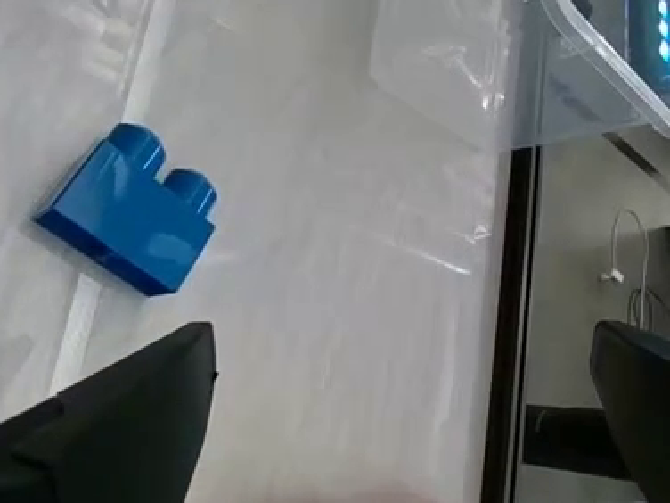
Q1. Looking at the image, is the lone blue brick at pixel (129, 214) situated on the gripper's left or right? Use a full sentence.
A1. Measured against the claw, the lone blue brick at pixel (129, 214) lies left.

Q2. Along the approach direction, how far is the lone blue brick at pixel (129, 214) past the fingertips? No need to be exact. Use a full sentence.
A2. The approach-axis offset between the TCP and the lone blue brick at pixel (129, 214) is 144mm.

